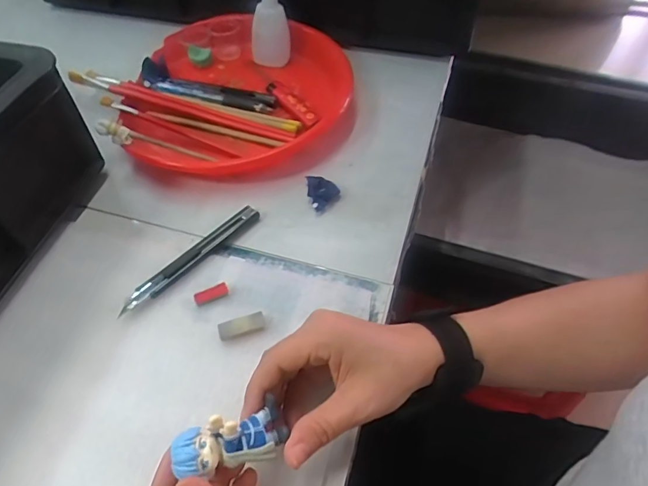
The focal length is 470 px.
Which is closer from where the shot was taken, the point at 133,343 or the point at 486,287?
the point at 133,343

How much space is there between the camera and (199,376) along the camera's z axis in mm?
331

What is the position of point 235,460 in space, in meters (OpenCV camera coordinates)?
(-0.048, 0.116, 0.249)

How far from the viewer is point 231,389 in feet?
1.061

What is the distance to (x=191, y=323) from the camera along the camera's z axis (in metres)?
0.354

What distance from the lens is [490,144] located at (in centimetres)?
82.9

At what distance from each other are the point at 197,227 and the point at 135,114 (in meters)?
0.155

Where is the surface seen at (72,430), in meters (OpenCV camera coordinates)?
(-0.168, 0.125, 0.306)

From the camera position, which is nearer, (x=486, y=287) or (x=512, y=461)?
(x=512, y=461)

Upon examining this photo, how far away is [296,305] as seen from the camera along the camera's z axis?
1.199 feet

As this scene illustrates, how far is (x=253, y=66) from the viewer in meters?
0.550

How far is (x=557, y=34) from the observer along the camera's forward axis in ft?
6.355

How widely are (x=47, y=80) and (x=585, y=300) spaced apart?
1.449 ft

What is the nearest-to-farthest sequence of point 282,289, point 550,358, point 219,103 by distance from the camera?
1. point 550,358
2. point 282,289
3. point 219,103

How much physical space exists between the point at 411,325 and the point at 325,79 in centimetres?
31.0

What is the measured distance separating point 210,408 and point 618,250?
66.9cm

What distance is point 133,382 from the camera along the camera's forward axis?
1.067 feet

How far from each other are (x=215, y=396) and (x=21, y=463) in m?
0.128

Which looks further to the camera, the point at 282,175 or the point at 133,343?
the point at 282,175

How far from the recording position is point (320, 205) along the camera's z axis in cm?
42.5

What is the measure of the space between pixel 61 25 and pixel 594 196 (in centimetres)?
82.3

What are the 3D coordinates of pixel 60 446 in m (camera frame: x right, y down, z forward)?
(-0.173, 0.133, 0.300)

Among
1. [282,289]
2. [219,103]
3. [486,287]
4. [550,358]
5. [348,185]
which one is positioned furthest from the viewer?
[486,287]
